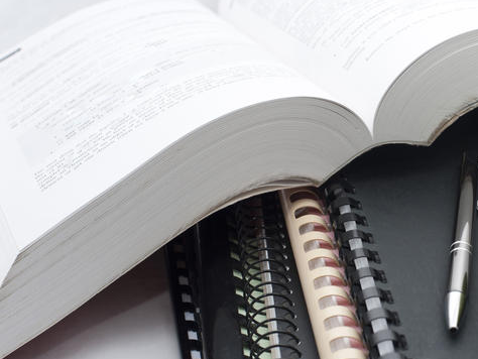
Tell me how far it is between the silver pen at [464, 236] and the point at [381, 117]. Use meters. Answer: approx 0.079 m
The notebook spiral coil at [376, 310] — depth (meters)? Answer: Somewhere near 0.512 m.
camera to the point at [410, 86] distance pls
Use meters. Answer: It's roughly 0.592 m from the lens.
